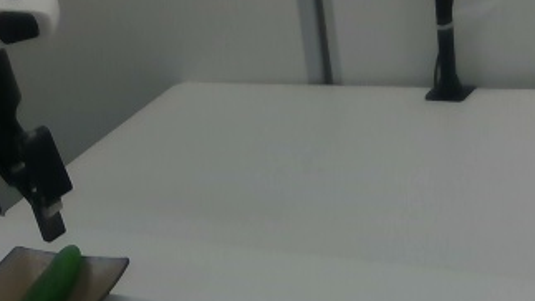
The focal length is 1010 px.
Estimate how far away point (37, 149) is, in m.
0.812
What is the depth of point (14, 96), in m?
0.825
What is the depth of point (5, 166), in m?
0.837
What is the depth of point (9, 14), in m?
0.767
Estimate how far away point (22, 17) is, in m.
0.770
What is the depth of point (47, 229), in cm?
86.5
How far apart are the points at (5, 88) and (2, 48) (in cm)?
3.5
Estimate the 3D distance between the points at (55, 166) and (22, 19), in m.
0.121
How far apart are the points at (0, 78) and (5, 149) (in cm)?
5.8
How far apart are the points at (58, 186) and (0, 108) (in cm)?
7.7
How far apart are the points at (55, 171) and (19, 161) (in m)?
0.040
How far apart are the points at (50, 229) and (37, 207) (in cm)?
2.3
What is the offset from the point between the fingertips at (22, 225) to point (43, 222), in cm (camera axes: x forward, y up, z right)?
-4.6, -0.1, 2.8
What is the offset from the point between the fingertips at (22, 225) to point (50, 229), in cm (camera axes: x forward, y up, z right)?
-4.3, -0.6, 3.3
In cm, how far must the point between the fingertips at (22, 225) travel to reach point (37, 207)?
6.1
